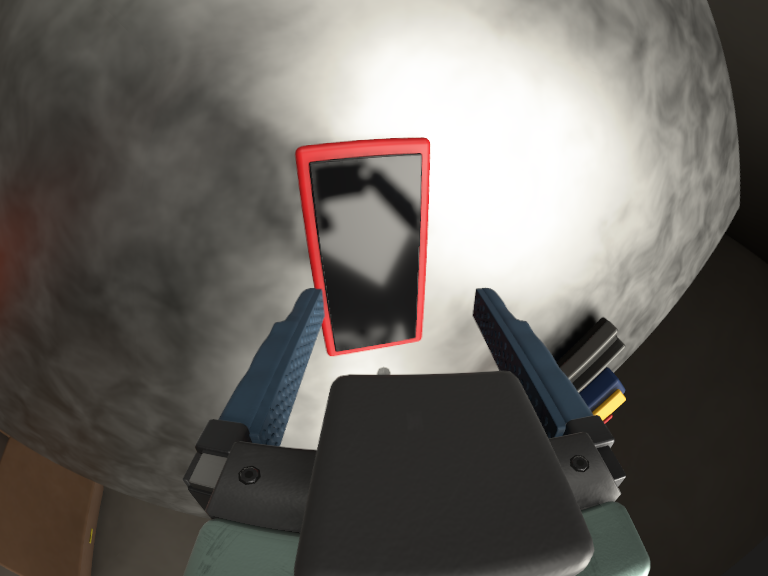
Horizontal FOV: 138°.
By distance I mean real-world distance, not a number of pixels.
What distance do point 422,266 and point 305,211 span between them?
8.1 centimetres

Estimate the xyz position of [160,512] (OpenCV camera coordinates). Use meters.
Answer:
(-0.914, 0.918, 0.839)

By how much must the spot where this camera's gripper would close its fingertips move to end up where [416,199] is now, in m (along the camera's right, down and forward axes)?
(0.010, -0.057, 0.003)

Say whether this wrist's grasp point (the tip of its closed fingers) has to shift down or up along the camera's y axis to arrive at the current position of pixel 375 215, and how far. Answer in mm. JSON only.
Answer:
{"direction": "up", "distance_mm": 48}

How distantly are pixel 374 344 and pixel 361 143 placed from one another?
0.448 feet

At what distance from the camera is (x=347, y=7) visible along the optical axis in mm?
114

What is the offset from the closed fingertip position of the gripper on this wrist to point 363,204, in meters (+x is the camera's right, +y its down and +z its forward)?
(-0.019, -0.053, -0.002)

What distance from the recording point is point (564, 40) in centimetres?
13.7

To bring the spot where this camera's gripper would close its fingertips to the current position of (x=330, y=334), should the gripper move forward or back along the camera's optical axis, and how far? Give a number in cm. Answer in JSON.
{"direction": "forward", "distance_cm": 4.6}

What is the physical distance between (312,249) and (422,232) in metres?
0.065

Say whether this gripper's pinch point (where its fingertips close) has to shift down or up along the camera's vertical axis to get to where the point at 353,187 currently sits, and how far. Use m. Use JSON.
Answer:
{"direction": "up", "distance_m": 0.060}

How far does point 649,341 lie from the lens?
1.524 meters

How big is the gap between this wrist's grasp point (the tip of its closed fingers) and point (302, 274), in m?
0.066

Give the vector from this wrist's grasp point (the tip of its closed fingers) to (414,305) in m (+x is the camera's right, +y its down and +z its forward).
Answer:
(0.012, 0.004, 0.045)

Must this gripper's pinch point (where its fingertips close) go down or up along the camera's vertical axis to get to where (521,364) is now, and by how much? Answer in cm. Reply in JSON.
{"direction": "down", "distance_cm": 1.9}

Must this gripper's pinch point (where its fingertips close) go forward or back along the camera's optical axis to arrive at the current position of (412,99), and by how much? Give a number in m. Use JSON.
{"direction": "back", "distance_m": 0.019}

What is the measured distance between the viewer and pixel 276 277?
0.190 meters

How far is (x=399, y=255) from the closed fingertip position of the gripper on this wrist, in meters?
0.034

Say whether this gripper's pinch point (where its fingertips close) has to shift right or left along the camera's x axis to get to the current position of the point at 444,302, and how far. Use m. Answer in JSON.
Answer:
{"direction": "right", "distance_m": 0.037}

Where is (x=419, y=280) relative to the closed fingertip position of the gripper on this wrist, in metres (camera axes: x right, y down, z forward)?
(0.015, -0.013, 0.038)
